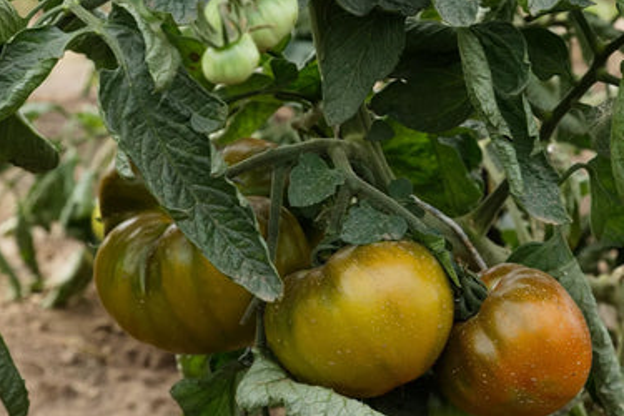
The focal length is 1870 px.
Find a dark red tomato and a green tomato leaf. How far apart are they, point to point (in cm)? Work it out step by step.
Dark red tomato: pixel (518, 348), depth ≈ 84.8 cm
Green tomato leaf: pixel (183, 158), depth ≈ 80.3 cm
Difference in the image plane ≈ 17.3 cm
Depth difference = 84.8 − 80.3 = 4.5 cm
Total distance = √(difference in the image plane² + depth difference²) = √(17.3² + 4.5²) = 17.9 cm
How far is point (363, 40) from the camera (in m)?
0.882
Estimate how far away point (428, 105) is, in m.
0.921
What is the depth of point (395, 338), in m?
0.833
